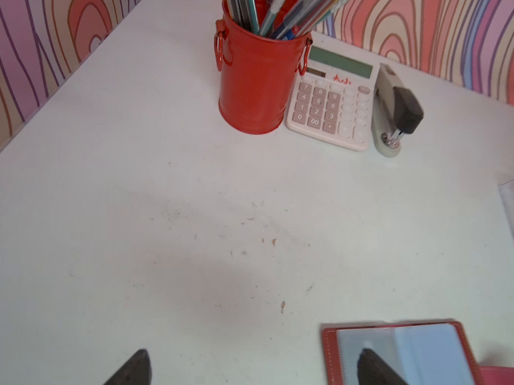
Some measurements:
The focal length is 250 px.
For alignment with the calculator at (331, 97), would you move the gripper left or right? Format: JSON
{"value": "right"}
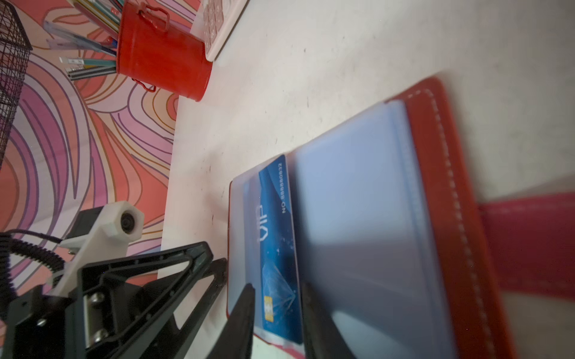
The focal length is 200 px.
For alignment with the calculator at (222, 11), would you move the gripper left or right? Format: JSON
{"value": "left"}
